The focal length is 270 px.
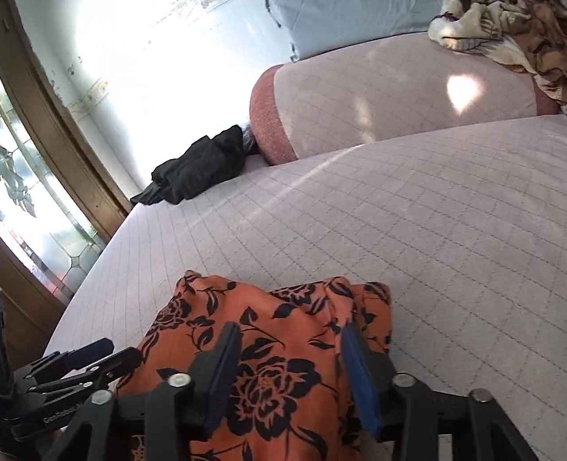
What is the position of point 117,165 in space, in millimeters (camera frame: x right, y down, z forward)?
(-838, -344, 1193)

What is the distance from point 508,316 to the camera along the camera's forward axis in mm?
174

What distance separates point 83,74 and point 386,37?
49.52 inches

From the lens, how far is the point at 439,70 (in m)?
0.45

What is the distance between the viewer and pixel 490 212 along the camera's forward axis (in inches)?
10.65

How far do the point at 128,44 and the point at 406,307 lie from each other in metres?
1.24

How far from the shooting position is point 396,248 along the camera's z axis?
11.64 inches

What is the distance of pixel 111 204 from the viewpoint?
1163 millimetres

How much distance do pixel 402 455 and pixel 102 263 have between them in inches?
32.40

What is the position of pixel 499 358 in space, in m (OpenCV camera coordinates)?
(0.175, 0.099, 0.153)

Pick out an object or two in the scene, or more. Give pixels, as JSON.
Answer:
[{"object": "stained-glass door", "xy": [2, 155]}]

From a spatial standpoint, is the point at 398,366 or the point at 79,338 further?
the point at 79,338

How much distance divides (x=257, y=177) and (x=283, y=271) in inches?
13.80

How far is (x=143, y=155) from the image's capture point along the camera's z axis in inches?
45.36

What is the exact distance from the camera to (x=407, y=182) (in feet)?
1.25

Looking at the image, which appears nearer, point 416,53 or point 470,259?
point 470,259

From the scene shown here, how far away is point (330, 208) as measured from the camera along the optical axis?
407mm

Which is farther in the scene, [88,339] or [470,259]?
[88,339]
